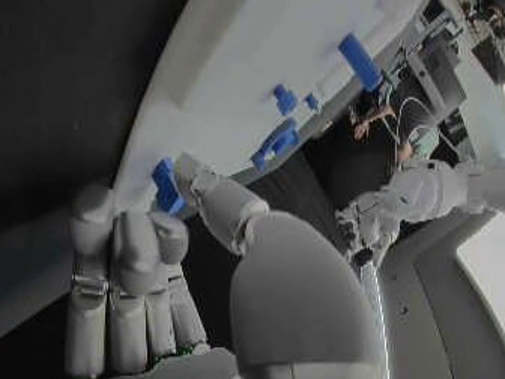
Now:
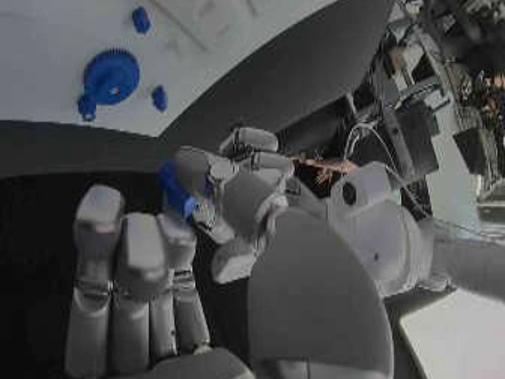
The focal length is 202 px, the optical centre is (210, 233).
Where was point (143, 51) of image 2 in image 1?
[297, 113]
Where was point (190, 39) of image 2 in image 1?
[320, 97]
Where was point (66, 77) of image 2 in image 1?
[256, 143]
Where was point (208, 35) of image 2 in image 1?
[331, 92]
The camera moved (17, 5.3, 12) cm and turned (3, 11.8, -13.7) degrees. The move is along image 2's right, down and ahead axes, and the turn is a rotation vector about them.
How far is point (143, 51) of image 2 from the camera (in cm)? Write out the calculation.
In image 1: (297, 113)
Lens distortion: too large to triangulate
Estimated depth ≈ 17.4 cm
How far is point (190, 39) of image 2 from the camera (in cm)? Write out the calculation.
In image 1: (320, 97)
Lens distortion: too large to triangulate
Estimated depth ≈ 18.3 cm
